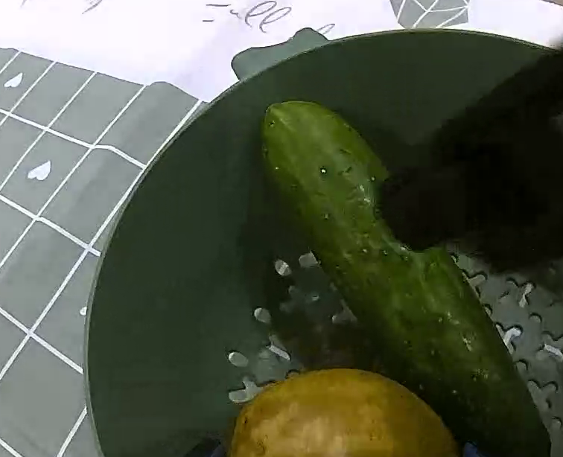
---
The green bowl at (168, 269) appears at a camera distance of 17.6 centimetres.
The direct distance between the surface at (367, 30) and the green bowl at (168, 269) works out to 19.2 centimetres.
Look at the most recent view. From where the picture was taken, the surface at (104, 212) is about 26.8 centimetres away.
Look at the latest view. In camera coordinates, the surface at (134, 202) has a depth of 16.4 centimetres.
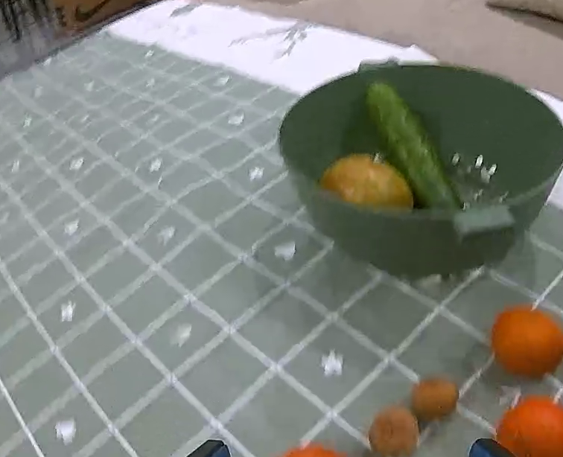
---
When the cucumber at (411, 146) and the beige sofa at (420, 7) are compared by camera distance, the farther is the beige sofa.
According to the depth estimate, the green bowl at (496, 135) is 41.2 centimetres from the camera.
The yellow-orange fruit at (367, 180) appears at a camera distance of 36.0 centimetres.
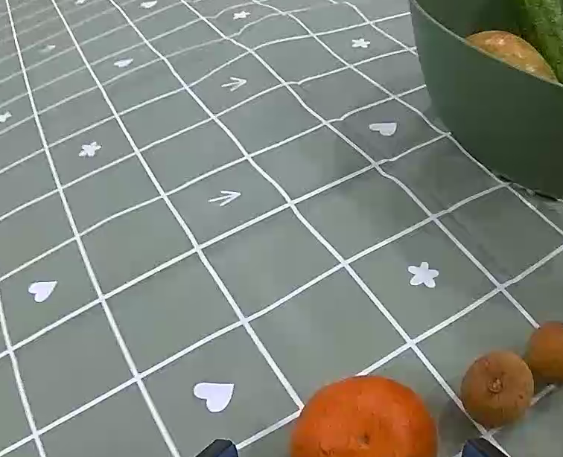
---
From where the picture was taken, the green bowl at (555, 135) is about 20.7 centimetres away.
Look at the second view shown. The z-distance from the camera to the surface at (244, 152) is 51.2 centimetres.
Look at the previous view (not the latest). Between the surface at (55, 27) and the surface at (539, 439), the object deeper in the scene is the surface at (55, 27).
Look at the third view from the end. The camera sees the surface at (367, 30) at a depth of 29.7 centimetres.
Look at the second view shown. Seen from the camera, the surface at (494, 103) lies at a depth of 40.5 centimetres.
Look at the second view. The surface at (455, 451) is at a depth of 26.7 centimetres.
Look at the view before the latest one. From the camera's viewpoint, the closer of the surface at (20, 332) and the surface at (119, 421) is the surface at (119, 421).
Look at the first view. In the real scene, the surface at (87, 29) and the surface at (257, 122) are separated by 24.3 centimetres, point to point.
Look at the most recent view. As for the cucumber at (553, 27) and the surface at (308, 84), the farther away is the surface at (308, 84).
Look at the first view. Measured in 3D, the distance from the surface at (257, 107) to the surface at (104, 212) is 12.0 centimetres.
